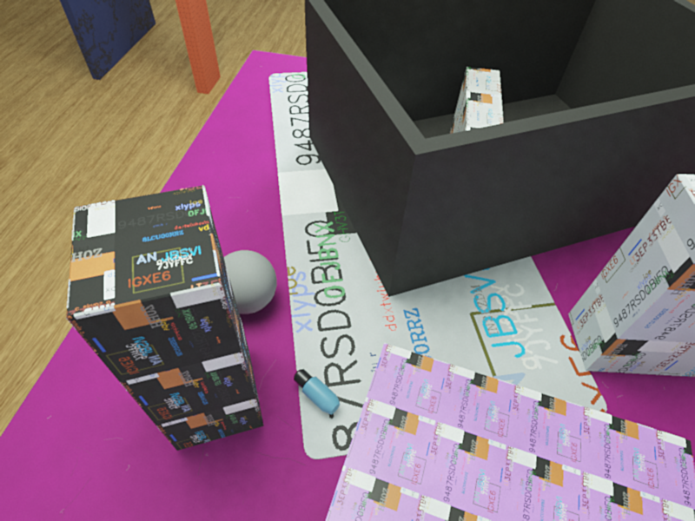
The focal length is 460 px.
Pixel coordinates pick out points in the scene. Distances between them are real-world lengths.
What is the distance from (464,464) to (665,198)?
22.6 cm

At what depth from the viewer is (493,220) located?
0.403 metres

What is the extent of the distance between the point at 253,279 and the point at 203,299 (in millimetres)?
172

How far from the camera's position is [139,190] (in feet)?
6.102

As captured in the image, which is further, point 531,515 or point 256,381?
point 256,381

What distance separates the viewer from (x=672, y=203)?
305 millimetres

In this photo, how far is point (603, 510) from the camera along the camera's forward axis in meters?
0.304

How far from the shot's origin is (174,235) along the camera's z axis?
0.755 feet

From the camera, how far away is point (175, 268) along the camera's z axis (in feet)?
0.714

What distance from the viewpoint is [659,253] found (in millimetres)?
314

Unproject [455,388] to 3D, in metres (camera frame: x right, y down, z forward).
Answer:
(0.082, 0.097, 0.352)

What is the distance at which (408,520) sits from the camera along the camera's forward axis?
0.296 meters

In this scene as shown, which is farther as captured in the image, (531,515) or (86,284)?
(531,515)

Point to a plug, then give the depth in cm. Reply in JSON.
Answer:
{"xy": [317, 392], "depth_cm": 36.4}

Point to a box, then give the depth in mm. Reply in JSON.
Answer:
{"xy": [164, 313], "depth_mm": 217}

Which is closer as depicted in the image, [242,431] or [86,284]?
[86,284]

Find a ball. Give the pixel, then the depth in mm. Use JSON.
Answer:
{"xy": [250, 280], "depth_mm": 389}

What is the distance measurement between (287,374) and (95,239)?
0.210 meters

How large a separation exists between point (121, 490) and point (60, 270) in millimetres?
1523

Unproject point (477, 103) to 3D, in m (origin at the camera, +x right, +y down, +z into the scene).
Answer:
(0.135, -0.163, 0.483)
